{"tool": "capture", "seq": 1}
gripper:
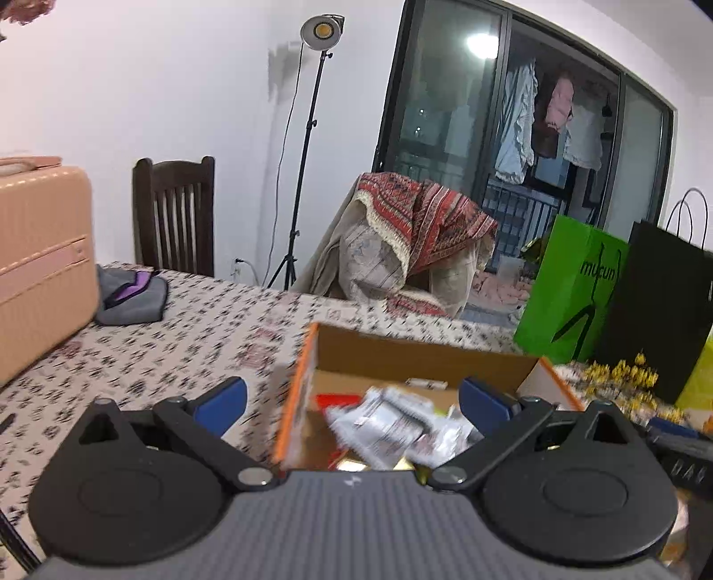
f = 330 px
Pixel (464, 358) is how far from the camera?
42.3 cm
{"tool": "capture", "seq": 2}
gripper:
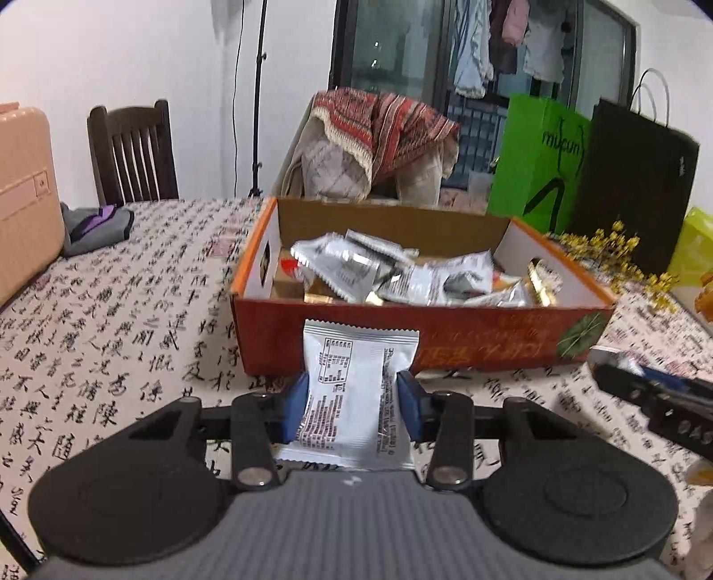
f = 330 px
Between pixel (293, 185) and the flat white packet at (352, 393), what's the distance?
109.0 cm
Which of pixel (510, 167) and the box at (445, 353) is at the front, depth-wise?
the box at (445, 353)
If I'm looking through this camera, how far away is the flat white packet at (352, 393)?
14.6 cm
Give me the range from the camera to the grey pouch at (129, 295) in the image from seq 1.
46.8 cm
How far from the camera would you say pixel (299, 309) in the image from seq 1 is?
59.0 cm
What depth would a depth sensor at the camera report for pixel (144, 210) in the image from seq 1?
68.1 cm
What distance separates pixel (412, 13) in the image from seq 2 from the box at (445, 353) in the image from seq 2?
213.2 cm
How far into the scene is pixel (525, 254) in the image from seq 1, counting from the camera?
355.0 cm
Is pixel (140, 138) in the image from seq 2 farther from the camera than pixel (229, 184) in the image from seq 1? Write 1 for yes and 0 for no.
0
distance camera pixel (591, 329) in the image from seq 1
54.2 cm
